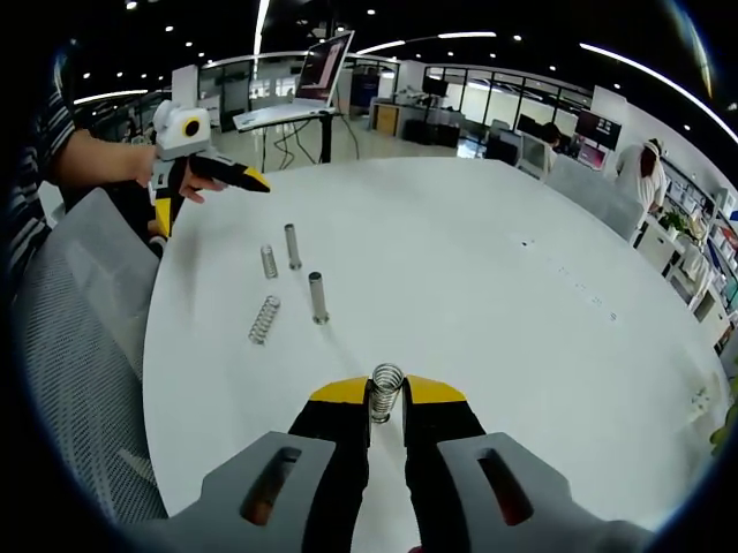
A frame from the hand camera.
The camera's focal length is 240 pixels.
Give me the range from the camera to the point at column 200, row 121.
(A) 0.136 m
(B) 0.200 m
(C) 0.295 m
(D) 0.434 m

(B)

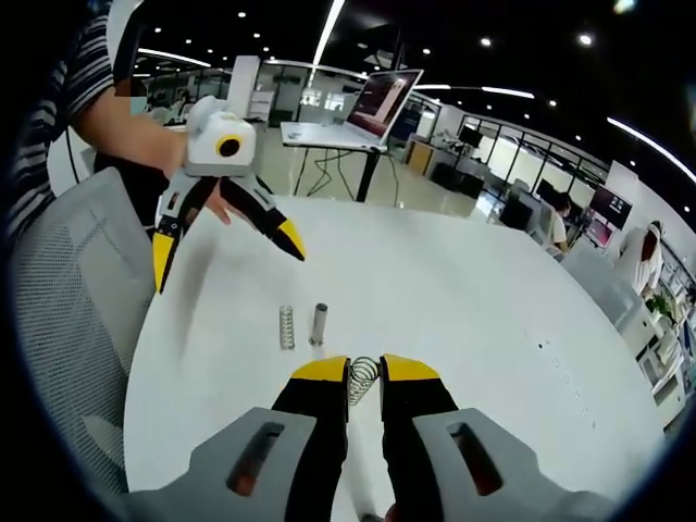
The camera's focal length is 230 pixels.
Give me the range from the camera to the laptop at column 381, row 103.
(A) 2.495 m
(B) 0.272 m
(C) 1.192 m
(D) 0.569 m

(D)

